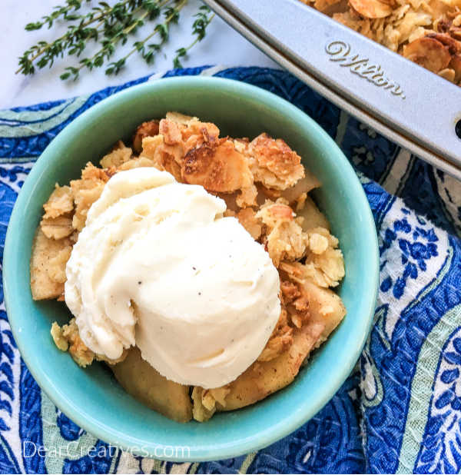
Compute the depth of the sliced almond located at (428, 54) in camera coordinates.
approximately 31.9 centimetres
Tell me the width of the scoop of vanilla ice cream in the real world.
approximately 6.8 centimetres
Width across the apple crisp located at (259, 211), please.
approximately 10.3 centimetres
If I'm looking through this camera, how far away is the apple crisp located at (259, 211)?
approximately 29.9 centimetres
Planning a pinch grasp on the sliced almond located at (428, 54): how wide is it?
approximately 1.1 centimetres
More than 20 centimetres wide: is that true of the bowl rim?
no
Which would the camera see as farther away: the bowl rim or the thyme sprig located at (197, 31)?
the thyme sprig
